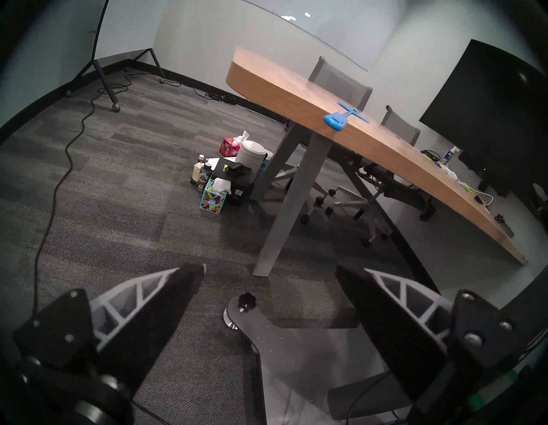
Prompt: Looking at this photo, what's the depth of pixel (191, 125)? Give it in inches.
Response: around 68.5 in

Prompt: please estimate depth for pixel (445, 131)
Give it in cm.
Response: around 145.6 cm

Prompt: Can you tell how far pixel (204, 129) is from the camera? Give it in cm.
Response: around 179.4 cm

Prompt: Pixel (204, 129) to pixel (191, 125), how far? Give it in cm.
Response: around 11.4 cm

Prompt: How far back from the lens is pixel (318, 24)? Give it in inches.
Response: around 87.0 in

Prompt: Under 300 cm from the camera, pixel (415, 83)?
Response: yes

